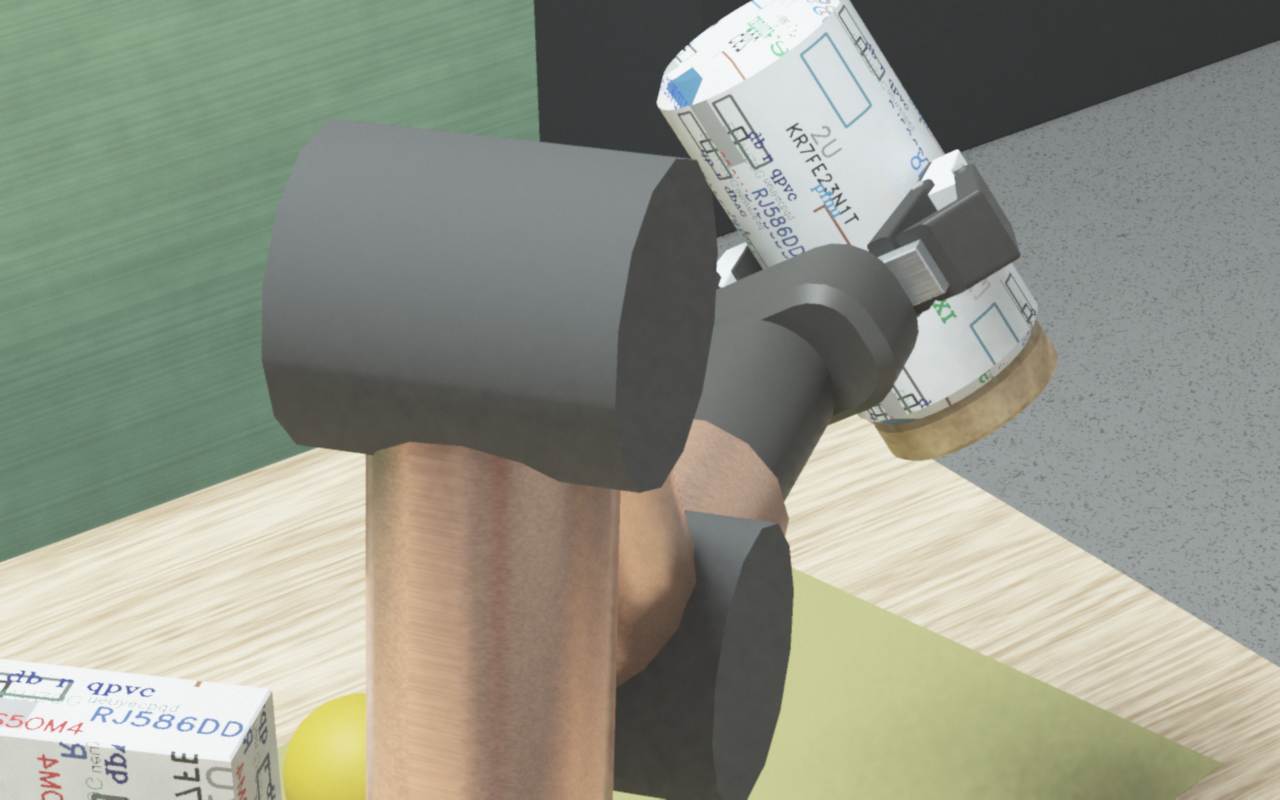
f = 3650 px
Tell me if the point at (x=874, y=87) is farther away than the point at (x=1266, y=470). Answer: nope
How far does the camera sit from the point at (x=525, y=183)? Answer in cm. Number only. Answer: 80.7
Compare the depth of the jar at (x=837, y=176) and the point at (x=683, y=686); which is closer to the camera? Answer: point at (x=683, y=686)
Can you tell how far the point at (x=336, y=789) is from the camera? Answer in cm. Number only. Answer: 126.1
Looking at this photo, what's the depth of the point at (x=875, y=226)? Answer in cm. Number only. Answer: 113.9
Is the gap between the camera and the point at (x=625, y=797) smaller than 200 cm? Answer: yep
